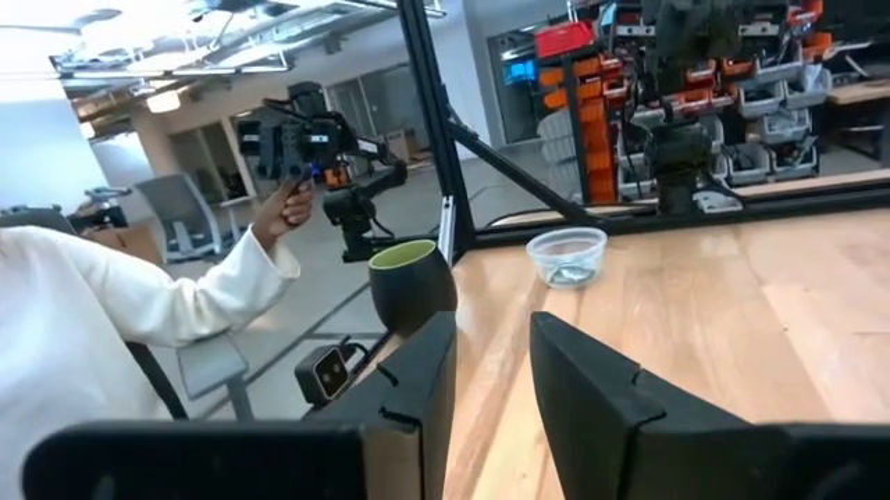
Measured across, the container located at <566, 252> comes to 89 mm.
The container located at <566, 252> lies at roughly 640 mm from the camera.
